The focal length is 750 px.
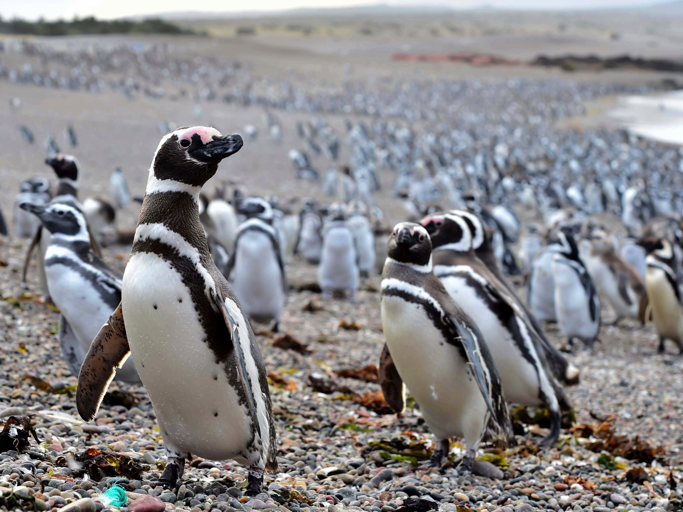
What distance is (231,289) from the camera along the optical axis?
2994 mm

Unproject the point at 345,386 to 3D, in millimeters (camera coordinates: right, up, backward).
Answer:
(29, -932, -5349)

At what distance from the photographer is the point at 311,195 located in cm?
1882

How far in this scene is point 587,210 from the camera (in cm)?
1946

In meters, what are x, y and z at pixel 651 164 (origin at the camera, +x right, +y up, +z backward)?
(10.45, 3.09, -25.47)

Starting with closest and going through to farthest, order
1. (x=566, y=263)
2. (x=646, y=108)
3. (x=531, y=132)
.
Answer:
(x=566, y=263)
(x=531, y=132)
(x=646, y=108)

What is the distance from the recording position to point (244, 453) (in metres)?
2.93

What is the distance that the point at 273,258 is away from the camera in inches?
282

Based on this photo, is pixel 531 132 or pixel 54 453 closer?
pixel 54 453

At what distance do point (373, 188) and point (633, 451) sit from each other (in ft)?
55.4

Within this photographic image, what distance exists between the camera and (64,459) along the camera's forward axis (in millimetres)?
2887

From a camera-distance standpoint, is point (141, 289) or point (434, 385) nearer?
point (141, 289)

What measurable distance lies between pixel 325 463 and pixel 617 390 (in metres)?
3.68

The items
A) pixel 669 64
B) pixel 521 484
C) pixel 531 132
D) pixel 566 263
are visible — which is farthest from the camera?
pixel 669 64

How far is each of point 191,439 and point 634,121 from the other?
135ft

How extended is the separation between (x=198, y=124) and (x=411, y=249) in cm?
2476

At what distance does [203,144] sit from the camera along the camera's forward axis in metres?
2.74

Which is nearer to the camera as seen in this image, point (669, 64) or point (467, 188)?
point (467, 188)

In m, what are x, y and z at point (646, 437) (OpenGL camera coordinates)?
(2.12, -1.26, -5.26)

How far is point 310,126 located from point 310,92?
17.7m

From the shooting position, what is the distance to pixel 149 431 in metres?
3.90

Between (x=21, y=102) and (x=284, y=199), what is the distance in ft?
53.0

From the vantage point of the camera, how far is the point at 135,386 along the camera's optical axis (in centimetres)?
472
